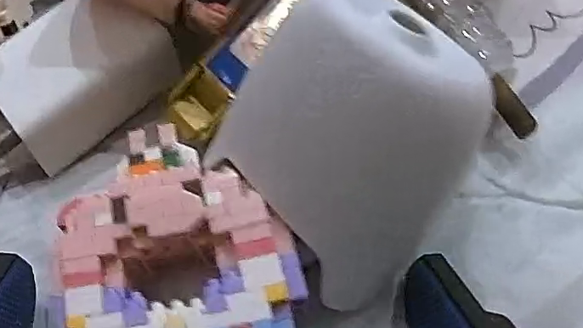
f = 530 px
object width the white foam cylinder ... 0.047 m
deeper object, the white box vs the white foam cylinder ... the white box
range to the pink brick donut ... 0.103 m
